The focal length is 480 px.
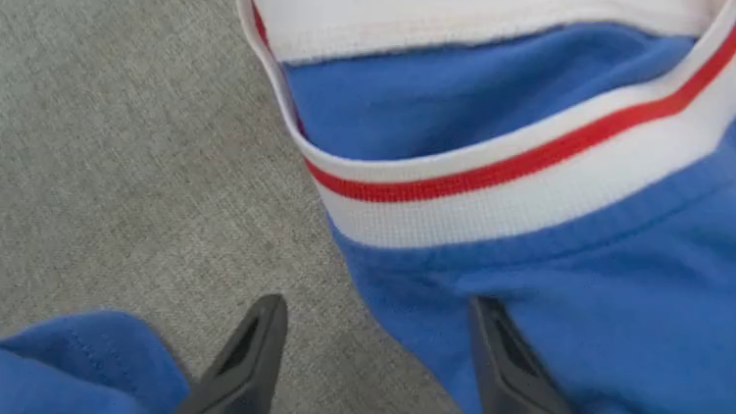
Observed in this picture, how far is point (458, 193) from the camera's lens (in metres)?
0.093

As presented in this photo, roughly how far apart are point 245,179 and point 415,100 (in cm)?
6.0

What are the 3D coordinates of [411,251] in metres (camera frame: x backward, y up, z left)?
(-0.098, -0.009, -0.009)

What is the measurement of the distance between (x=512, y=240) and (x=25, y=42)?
0.179m

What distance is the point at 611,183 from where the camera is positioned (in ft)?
0.291

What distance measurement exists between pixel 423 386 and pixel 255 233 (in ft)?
0.198

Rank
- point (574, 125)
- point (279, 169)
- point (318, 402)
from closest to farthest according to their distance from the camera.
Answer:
point (574, 125)
point (318, 402)
point (279, 169)

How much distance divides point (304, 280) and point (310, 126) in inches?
1.64

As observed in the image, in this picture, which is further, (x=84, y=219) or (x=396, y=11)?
(x=84, y=219)

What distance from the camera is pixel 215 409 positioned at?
7.5cm

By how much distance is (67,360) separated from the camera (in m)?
0.113

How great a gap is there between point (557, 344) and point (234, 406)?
58 mm

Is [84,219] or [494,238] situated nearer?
[494,238]

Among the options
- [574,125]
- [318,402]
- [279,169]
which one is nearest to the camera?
[574,125]

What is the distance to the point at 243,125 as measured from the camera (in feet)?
0.475

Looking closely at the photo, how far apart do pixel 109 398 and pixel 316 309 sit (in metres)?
0.051

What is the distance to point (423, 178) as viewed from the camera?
0.095 metres

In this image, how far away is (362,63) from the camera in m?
0.104

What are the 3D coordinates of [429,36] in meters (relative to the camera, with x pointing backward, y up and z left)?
(-0.102, 0.035, -0.013)

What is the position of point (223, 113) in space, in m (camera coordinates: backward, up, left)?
(-0.147, 0.028, 0.043)

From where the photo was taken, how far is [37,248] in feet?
0.481

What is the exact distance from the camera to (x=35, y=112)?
0.533ft

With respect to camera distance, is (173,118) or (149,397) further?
(173,118)
